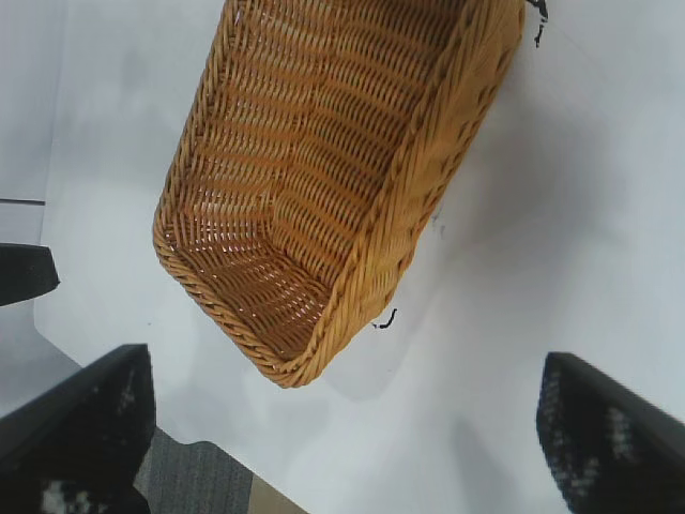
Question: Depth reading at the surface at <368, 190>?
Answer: 37.4 cm.

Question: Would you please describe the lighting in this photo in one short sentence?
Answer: The lighting is soft and fairly even, with faint, diffuse shadows on the white surface.

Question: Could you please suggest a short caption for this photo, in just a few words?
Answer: Empty wicker basket on a white table

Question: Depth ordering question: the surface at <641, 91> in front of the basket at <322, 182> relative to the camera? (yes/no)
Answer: Yes.

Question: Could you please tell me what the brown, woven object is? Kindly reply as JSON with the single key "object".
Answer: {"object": "basket"}

